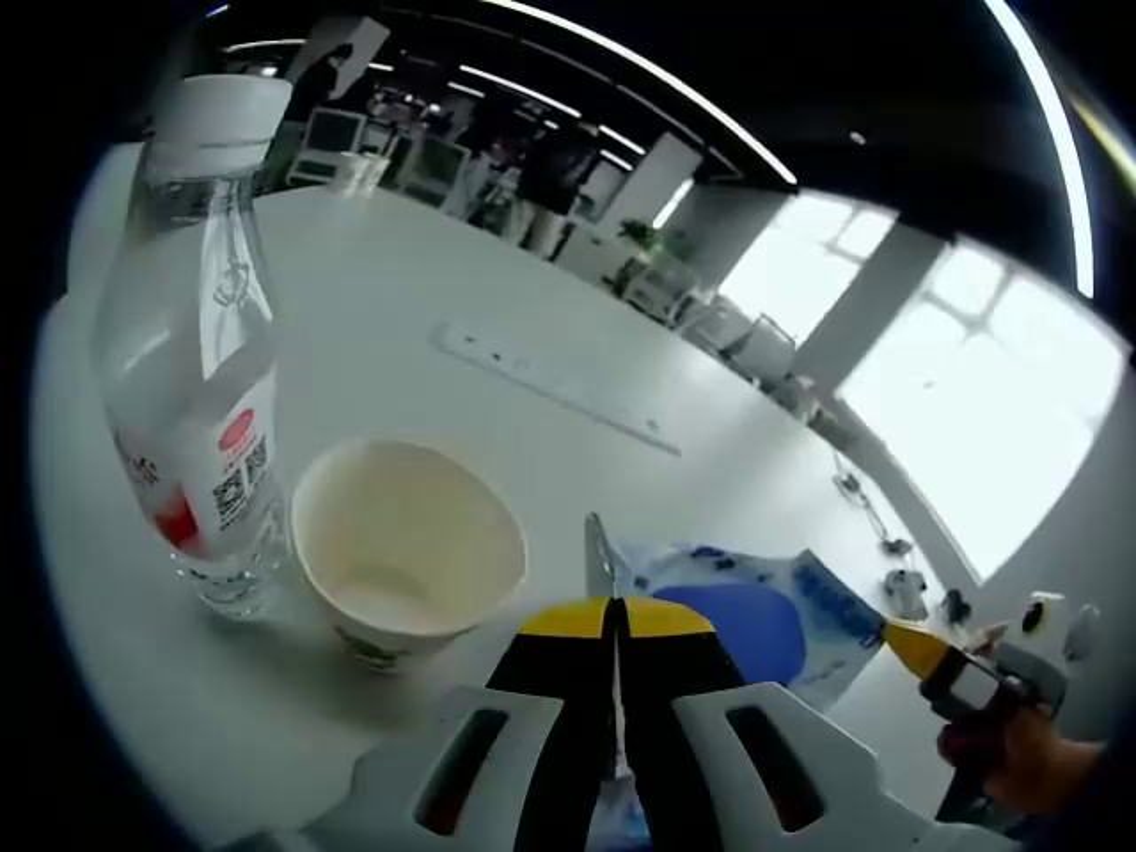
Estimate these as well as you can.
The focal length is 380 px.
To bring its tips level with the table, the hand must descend 7.8cm.
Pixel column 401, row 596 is 0.0cm above the table.
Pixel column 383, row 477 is 7.0cm above the table.
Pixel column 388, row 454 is 7.7cm above the table.
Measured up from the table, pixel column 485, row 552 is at 6.8cm.
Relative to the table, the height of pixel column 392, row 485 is 6.7cm.
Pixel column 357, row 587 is 0.0cm above the table.
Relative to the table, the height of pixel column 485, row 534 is 7.2cm.
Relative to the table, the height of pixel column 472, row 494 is 7.8cm.
